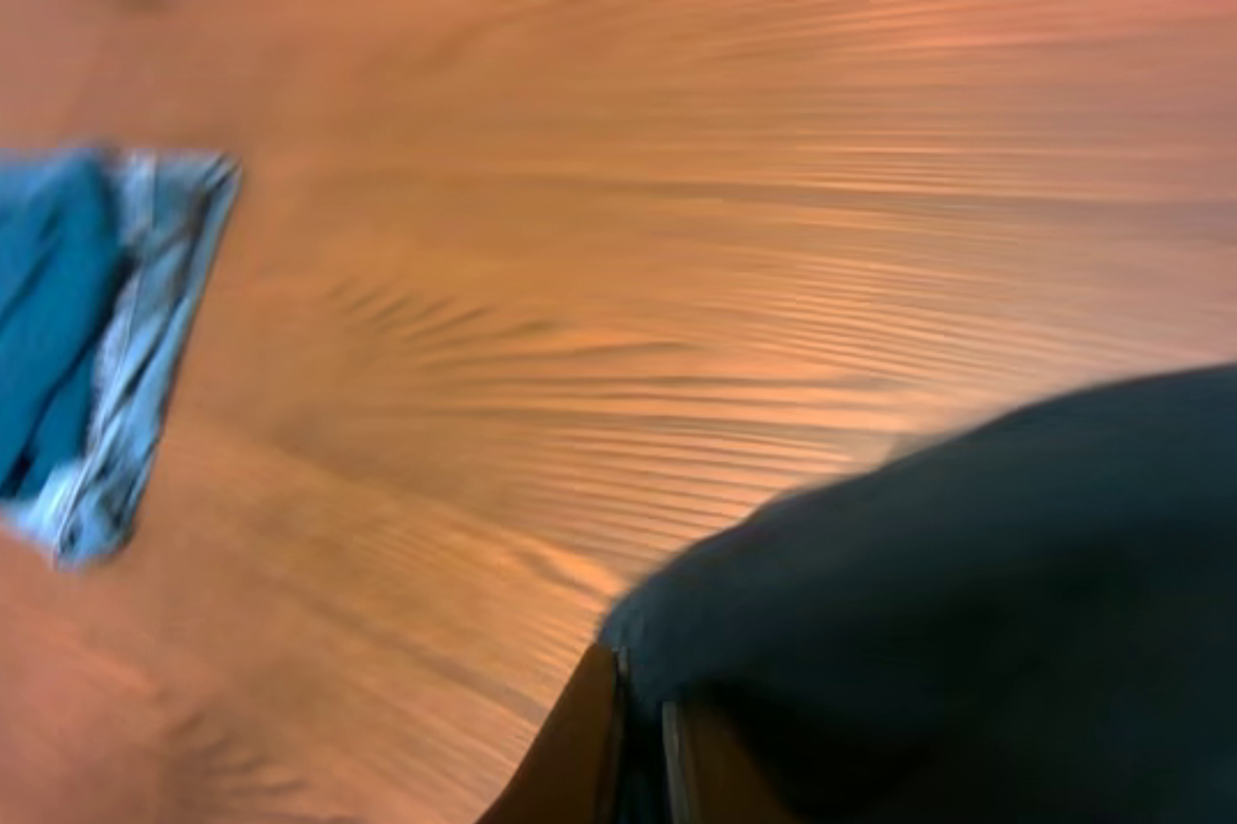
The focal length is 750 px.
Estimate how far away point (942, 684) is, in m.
0.294
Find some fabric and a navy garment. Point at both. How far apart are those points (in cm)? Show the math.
Fabric: pixel (174, 185), depth ≈ 54.5 cm
Navy garment: pixel (5, 358), depth ≈ 52.7 cm
Offset in the image plane ≈ 16.8 cm
Depth offset = 54.5 - 52.7 = 1.8 cm
Total distance = √(offset in the image plane² + depth offset²) = √(16.8² + 1.8²) = 16.9 cm
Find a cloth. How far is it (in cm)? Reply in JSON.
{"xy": [1035, 633], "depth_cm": 28.5}
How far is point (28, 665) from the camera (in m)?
0.531
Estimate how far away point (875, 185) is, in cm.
36.7
